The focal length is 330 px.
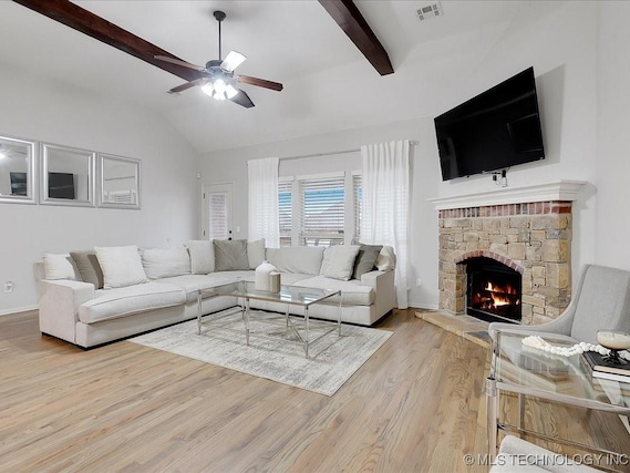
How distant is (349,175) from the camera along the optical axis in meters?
5.32

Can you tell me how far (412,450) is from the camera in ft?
5.62

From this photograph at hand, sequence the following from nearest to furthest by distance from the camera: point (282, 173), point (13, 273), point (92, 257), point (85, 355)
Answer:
1. point (85, 355)
2. point (92, 257)
3. point (13, 273)
4. point (282, 173)

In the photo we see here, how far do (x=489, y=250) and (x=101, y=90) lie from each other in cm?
606

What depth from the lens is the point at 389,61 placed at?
4.08 meters

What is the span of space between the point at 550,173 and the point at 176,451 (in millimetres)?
3647

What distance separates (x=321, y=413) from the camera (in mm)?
2055

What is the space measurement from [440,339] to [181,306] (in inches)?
116

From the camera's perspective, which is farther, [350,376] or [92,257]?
[92,257]

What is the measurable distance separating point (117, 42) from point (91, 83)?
79.0 inches

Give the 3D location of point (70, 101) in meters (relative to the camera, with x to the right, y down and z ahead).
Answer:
(-3.73, -2.06, 5.00)

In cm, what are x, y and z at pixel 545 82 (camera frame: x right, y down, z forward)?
(216, -144, 313)

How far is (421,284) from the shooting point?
475 cm

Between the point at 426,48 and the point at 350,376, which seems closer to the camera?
the point at 350,376

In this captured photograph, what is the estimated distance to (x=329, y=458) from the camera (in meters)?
1.65

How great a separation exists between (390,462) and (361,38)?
11.9 ft

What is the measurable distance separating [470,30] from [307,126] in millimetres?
2683

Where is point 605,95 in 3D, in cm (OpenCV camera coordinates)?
(219, -106, 253)

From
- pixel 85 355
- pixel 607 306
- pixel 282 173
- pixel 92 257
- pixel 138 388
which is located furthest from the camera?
pixel 282 173

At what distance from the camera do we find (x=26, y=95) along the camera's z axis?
4.55 meters

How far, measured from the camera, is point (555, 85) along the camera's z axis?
304 centimetres

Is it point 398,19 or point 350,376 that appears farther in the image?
point 398,19

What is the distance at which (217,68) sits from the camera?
129 inches
